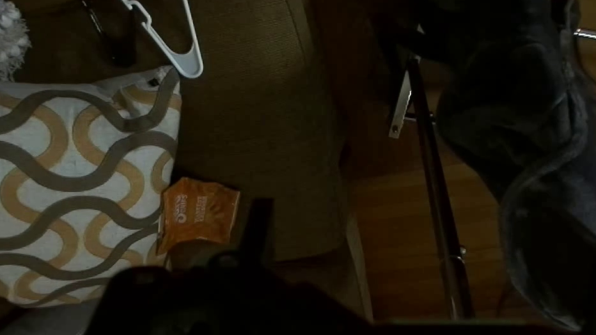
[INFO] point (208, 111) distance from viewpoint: 73.2 centimetres
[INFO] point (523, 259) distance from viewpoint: 47.5 centimetres
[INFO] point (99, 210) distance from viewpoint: 67.6 centimetres
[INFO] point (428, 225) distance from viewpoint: 138.5 centimetres
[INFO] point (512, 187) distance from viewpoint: 44.6 centimetres
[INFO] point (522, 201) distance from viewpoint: 44.6 centimetres
